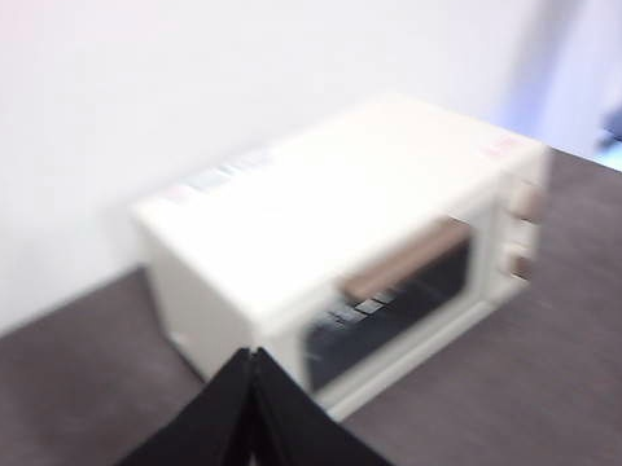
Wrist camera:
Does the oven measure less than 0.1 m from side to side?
No.
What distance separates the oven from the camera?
0.536 m.
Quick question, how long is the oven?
0.423 m.
